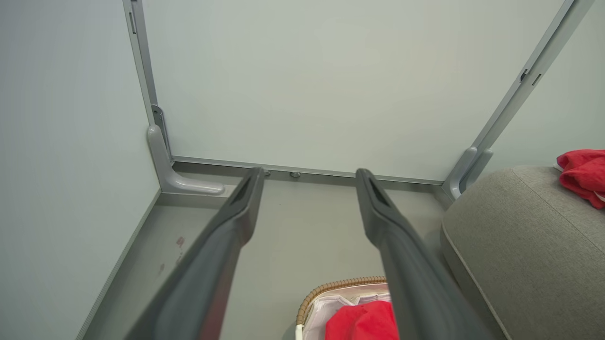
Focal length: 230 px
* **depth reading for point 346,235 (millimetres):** 657
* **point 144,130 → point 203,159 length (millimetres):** 234
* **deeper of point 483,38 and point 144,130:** point 483,38
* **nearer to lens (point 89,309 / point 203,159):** point 89,309
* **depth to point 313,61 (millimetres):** 546
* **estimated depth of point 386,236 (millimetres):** 75
